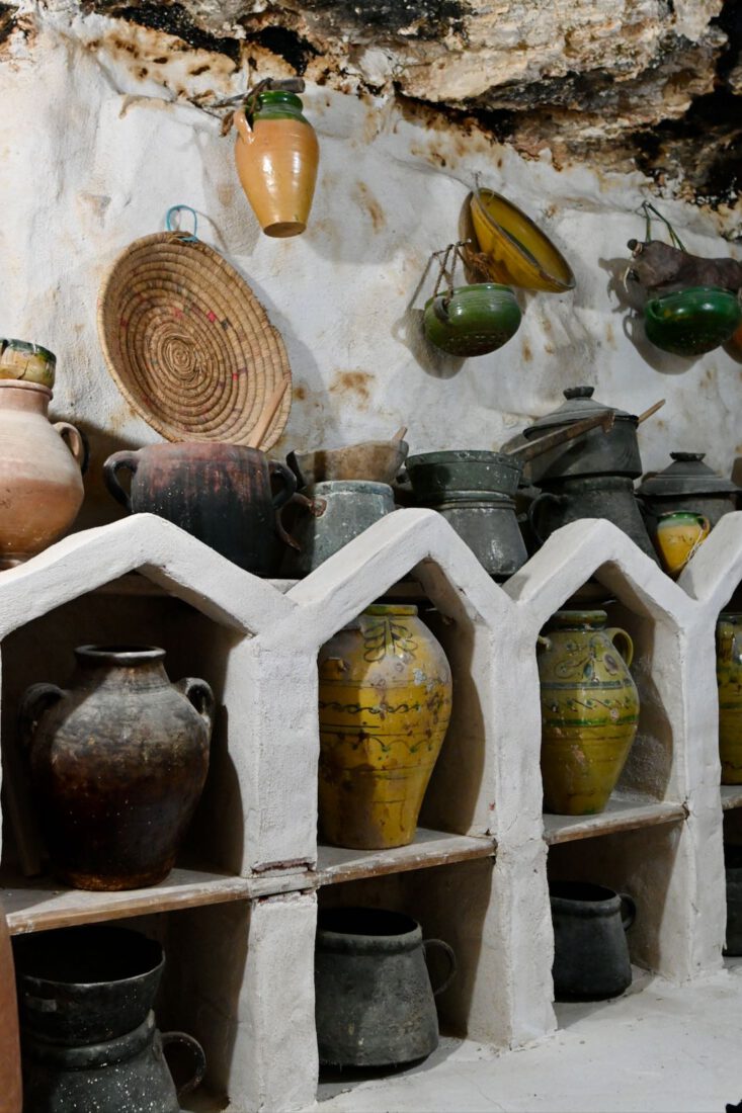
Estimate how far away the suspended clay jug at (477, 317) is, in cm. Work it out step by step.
Opposite edges: (421, 319), (522, 319)
Physical size: about 22.3 cm
Size in the image = 522 - 421 = 101 px
Focal length: about 1110 px
Distance from the camera = focal length * physical size / size in the image = 1110 * 22.3 / 101 = 245.1 cm
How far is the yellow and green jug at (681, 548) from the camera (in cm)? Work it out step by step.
Opposite edges: (675, 512), (675, 579)
Physical size: about 15.4 cm
Size in the image = 579 - 512 = 67 px
Distance from the camera = focal length * physical size / size in the image = 1110 * 15.4 / 67 = 255.1 cm
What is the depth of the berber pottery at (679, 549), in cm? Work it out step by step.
Opposite edges: (676, 512), (676, 578)
Physical size: about 15.3 cm
Size in the image = 578 - 512 = 66 px
Distance from the camera = focal length * physical size / size in the image = 1110 * 15.3 / 66 = 257.3 cm
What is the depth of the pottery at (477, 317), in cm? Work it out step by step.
Opposite edges: (421, 321), (521, 321)
Physical size: about 22.2 cm
Size in the image = 521 - 421 = 100 px
Distance from the camera = focal length * physical size / size in the image = 1110 * 22.2 / 100 = 246.4 cm
